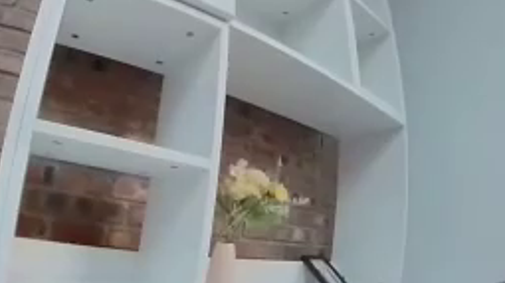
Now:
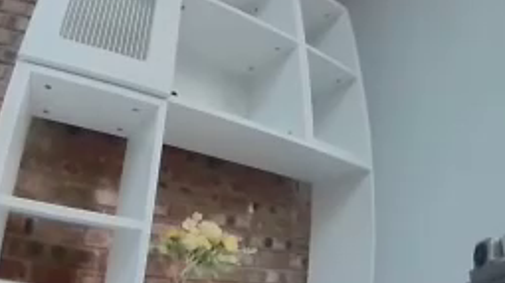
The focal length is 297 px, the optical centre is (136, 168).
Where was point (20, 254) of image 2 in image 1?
[40, 208]
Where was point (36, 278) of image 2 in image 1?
[59, 235]
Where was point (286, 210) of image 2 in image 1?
[311, 166]
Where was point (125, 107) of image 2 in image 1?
[178, 31]
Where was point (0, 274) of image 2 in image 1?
[20, 231]
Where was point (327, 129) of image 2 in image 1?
[358, 84]
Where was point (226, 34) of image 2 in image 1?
out of view
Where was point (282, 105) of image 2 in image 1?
[324, 51]
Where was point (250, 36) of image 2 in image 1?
out of view
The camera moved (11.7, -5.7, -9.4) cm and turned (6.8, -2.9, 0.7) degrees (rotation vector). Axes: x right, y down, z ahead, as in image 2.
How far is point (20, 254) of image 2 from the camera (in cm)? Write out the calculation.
Match in image 1: (40, 208)
Lens distortion: too large to triangulate
Depth ≈ 71.1 cm
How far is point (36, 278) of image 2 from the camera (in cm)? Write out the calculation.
Match in image 1: (59, 235)
Lens distortion: too large to triangulate
Depth ≈ 71.2 cm
